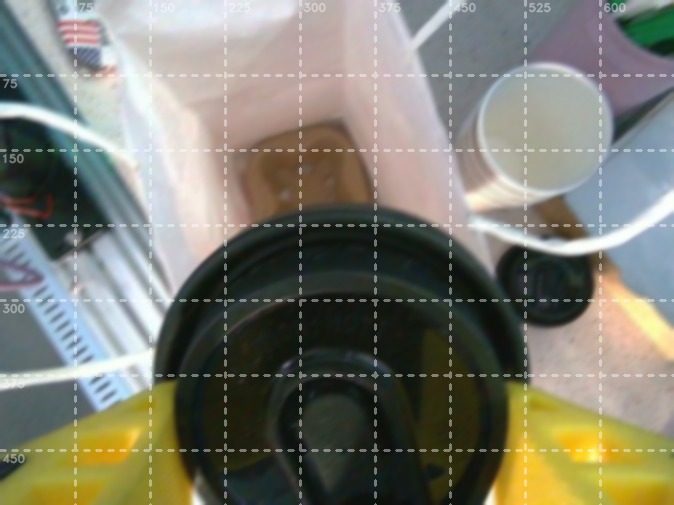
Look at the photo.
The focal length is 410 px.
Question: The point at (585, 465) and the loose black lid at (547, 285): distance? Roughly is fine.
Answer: 365 millimetres

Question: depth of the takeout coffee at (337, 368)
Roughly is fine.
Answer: 75 millimetres

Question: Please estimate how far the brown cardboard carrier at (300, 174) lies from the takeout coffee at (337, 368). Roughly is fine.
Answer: 363 millimetres

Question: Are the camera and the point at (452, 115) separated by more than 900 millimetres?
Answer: no

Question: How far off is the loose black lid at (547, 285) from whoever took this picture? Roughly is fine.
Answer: 389 millimetres

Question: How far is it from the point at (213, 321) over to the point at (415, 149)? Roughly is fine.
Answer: 163 millimetres

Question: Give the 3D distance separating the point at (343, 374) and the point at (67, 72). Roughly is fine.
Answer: 514 millimetres

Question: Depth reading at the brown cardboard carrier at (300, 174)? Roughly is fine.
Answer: 420 millimetres

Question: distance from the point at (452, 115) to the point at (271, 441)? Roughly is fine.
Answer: 418 millimetres

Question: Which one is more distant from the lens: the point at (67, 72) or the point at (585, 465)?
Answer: the point at (67, 72)

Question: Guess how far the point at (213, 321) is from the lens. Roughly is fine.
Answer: 76 millimetres

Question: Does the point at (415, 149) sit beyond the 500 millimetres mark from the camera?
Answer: no

